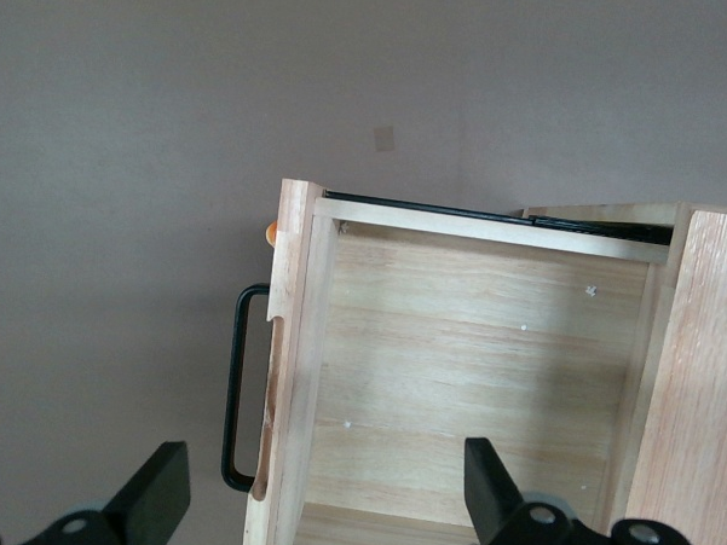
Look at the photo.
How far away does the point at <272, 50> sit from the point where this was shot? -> 577 millimetres
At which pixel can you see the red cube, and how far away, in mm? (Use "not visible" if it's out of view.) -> not visible
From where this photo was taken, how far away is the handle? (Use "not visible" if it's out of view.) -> 360 millimetres
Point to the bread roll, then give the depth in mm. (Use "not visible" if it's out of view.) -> not visible
